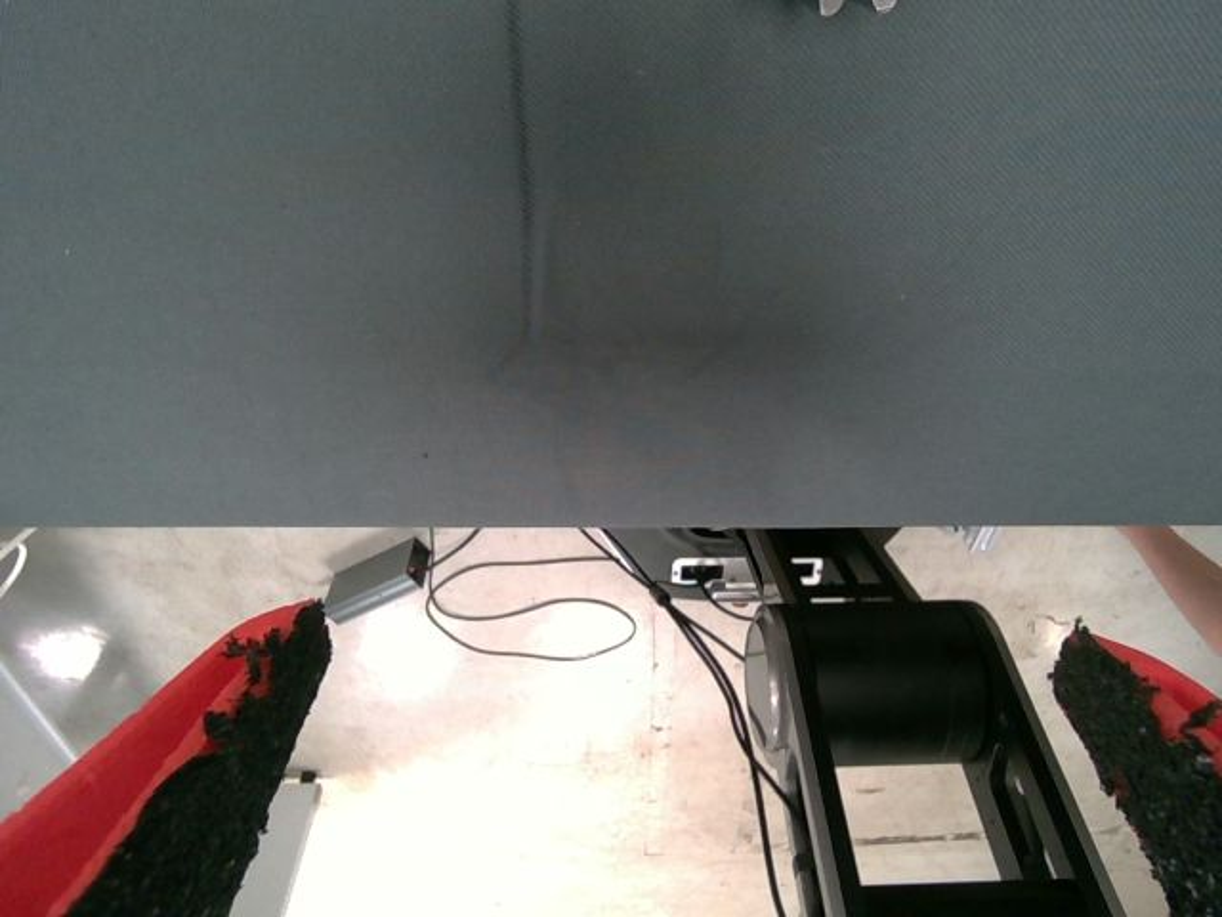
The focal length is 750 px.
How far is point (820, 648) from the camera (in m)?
0.542
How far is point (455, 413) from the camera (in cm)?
21.8
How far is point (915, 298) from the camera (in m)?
0.201
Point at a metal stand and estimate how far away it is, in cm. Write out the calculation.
Location: (867, 673)
Edges: (773, 765), (1028, 697)
Size in the image = √((1028 − 773)² + (765 − 697)²) = 264 px
True size ≈ 18.2 cm
Distance from the camera = focal length × true size / size in the image = 750 × 18.2 / 264 = 51.7 cm
